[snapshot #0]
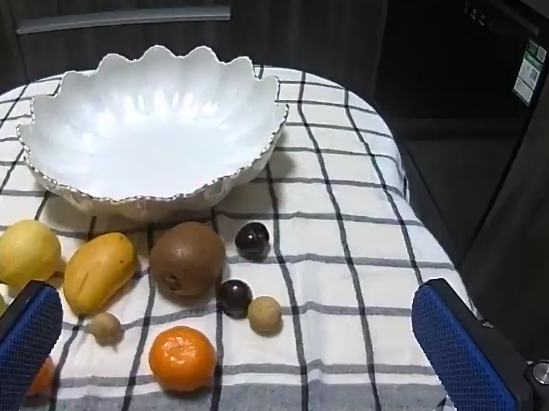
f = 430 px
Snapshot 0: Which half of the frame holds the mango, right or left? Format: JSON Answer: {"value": "left"}
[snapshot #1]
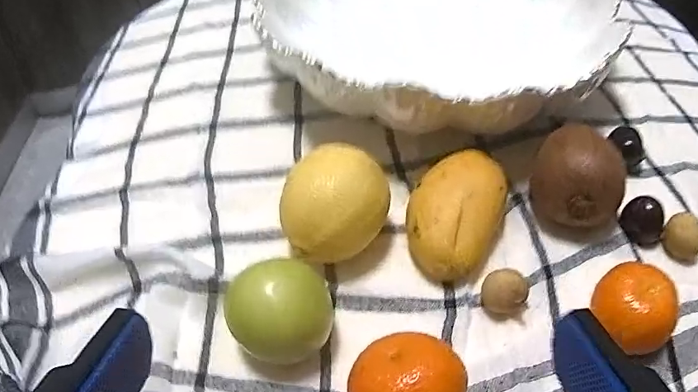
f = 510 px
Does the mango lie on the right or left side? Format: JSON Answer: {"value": "right"}
